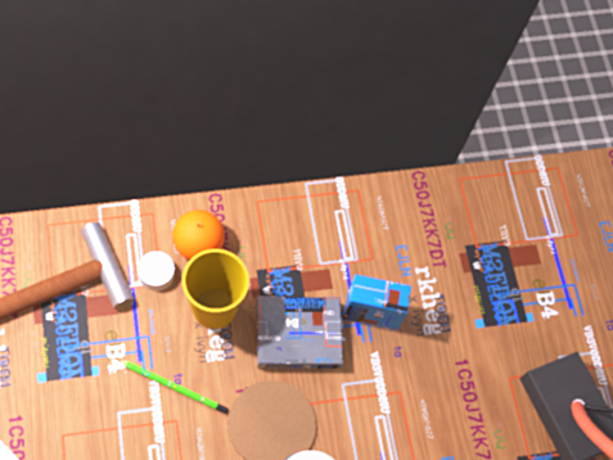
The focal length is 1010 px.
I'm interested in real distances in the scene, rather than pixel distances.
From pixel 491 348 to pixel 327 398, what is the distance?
213mm

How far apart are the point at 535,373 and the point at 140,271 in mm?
484

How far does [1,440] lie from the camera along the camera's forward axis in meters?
1.15

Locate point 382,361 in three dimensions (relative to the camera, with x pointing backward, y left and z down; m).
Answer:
(-1.236, -0.091, 0.159)

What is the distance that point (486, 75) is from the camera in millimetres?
1831

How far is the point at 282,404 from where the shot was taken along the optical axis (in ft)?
3.93

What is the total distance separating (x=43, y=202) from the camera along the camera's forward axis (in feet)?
6.56

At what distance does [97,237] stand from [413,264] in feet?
1.30

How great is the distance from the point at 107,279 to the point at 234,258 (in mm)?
170

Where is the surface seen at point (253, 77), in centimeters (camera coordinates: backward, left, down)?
(-169.9, 8.9, -25.7)

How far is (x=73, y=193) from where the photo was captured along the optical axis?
1.99m

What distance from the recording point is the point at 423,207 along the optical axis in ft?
4.34

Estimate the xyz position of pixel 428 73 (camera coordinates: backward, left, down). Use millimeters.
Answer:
(-1790, -213, -274)

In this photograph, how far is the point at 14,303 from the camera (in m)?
1.19

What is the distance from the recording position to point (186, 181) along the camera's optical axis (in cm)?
202.4

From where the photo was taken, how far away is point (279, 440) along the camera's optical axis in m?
1.18
